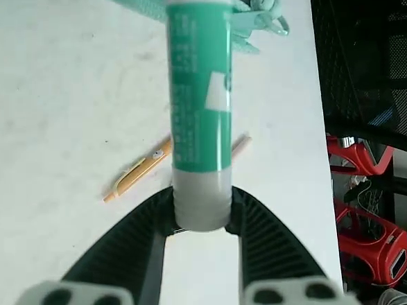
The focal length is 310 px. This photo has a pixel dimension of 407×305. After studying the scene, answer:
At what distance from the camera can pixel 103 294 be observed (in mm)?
74

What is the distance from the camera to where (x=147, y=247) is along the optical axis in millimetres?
95

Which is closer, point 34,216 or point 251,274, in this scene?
point 251,274

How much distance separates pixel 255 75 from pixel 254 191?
16.5 centimetres

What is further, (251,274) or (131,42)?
(131,42)

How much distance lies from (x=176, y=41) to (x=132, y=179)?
249mm

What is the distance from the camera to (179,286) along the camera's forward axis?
39.5cm

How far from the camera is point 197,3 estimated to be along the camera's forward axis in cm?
9.6

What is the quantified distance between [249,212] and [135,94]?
0.24 metres

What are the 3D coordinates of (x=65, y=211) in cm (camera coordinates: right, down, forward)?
(-12.9, 5.6, 29.8)

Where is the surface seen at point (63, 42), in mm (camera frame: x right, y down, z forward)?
(-121, -95, 274)

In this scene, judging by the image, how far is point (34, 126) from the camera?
0.27m

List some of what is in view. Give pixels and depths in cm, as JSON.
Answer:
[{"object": "orange pencil", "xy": [135, 172], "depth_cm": 33.4}, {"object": "green-and-white stick", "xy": [198, 109], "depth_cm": 10.6}]

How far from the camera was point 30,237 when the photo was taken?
0.28 metres

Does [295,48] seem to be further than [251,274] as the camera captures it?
Yes

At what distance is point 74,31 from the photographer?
278mm

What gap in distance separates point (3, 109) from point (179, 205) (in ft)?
0.69

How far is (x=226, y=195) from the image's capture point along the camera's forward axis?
119 millimetres
